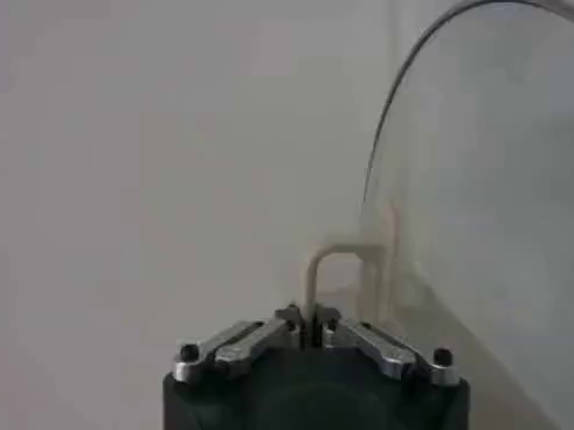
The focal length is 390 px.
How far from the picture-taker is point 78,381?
19.45 inches

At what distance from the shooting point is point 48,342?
19.38 inches

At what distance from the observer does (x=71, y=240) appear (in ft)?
1.570

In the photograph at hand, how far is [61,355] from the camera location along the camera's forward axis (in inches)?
19.40

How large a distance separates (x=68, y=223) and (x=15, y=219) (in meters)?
0.069

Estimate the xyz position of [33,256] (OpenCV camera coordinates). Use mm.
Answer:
(-320, 52, 484)

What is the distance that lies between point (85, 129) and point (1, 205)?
14.7 cm

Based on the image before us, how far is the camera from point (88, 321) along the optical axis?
487 mm

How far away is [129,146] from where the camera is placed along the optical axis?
46.4 centimetres

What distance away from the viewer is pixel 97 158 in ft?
1.534

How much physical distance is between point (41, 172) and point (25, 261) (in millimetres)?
115

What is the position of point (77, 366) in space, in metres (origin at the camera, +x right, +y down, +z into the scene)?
(-0.269, 0.195, 0.493)

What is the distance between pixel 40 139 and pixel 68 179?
0.059 meters

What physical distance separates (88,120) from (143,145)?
0.074m

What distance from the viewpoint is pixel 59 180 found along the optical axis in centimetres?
47.3

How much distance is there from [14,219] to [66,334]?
160 millimetres

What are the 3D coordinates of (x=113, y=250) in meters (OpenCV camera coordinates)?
(-0.214, 0.044, 0.476)

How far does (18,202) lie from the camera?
0.479 metres
